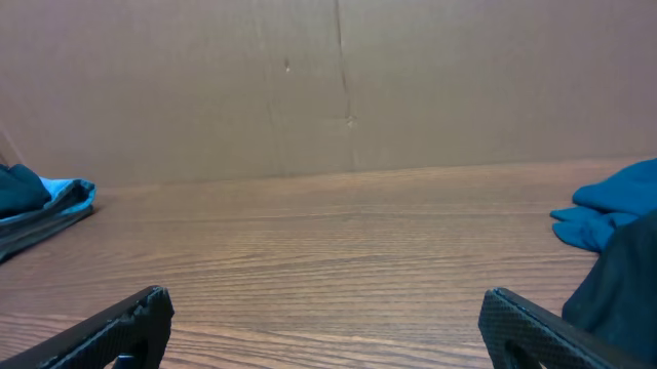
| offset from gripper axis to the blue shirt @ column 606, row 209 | right: 33.2 cm, then down: 12.0 cm |
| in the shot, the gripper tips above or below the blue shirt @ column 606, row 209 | below |
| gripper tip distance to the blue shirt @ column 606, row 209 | 44.7 cm |
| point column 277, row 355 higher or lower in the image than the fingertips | lower |
